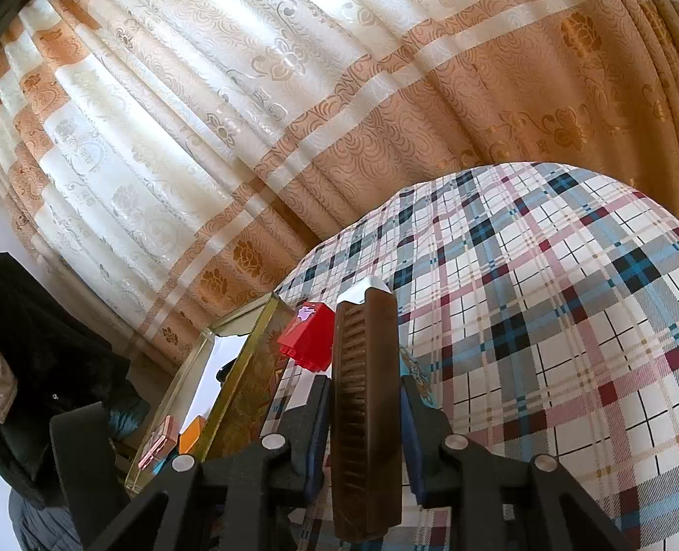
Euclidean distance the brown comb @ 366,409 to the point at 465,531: 57 millimeters.
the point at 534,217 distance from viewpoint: 184 millimeters.
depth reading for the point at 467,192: 278 millimeters.
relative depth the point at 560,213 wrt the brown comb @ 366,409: 70 millimeters.
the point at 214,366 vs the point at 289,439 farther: The point at 214,366.
